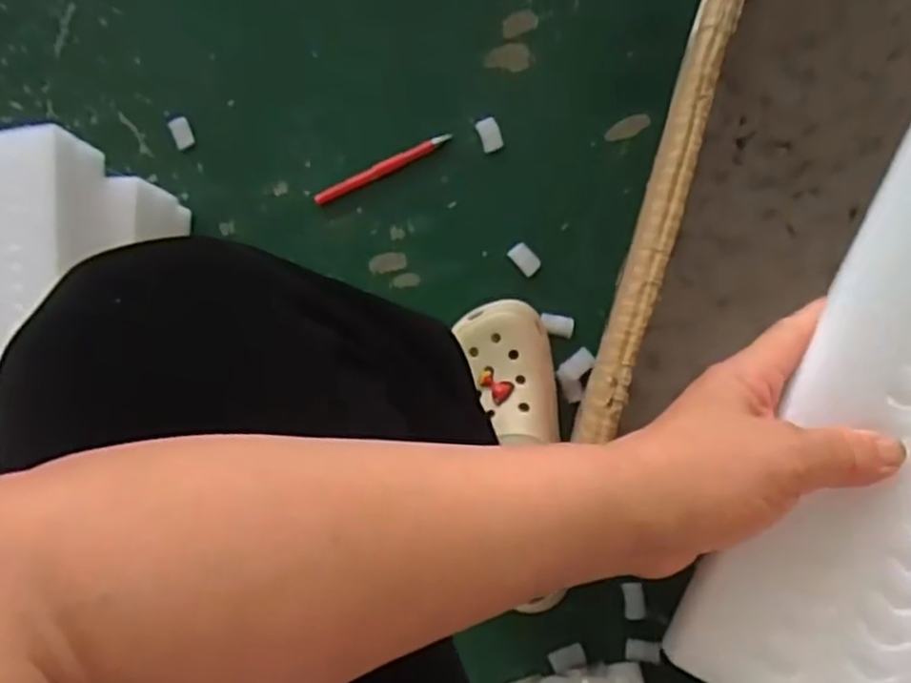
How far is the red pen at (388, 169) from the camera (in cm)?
70.3
